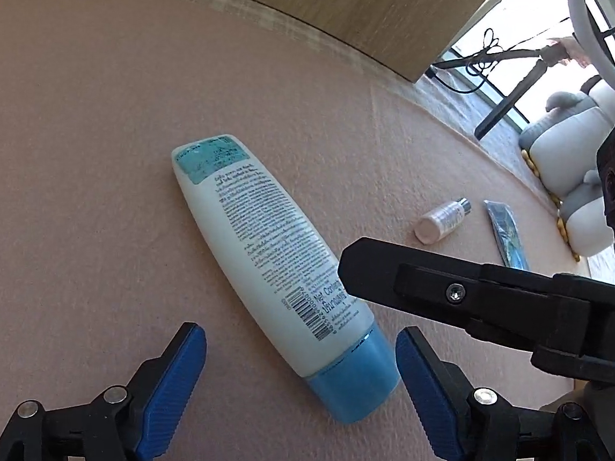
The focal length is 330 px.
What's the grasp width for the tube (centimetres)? About 4.4 centimetres.
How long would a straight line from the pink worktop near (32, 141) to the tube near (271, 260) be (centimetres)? Around 13.2 centimetres.
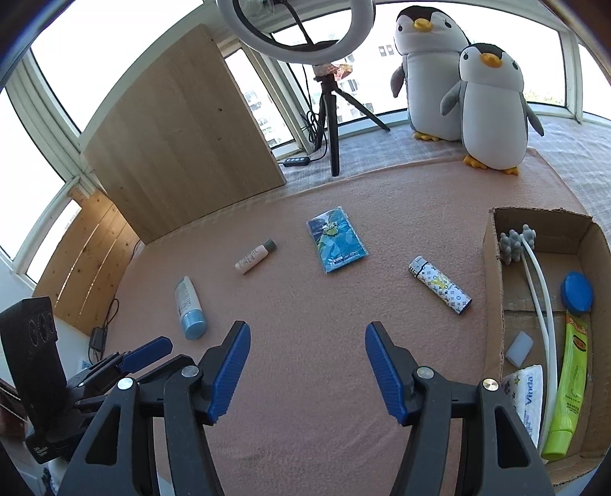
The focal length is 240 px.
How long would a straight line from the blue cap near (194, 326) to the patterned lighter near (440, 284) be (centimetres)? Around 32.8 centimetres.
